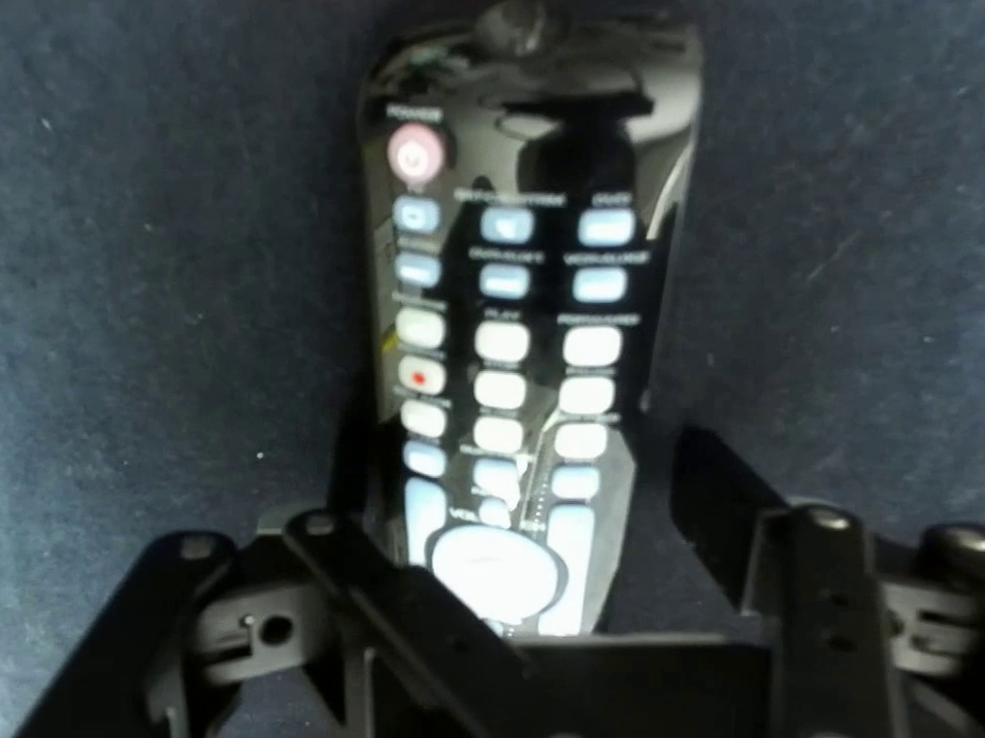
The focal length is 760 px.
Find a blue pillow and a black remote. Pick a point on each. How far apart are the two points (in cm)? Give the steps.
Blue pillow: at (138, 255), depth: about 13.9 cm
Black remote: at (519, 337), depth: about 12.1 cm
Difference across the image: about 6.9 cm
Depth difference = 13.9 - 12.1 = 1.8 cm
Total distance = sqrt(difference across the image^2 + depth difference^2) = sqrt(6.9^2 + 1.8^2) = 7.1 cm
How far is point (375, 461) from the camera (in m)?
0.15
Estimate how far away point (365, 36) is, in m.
0.12
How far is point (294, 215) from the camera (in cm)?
13.5
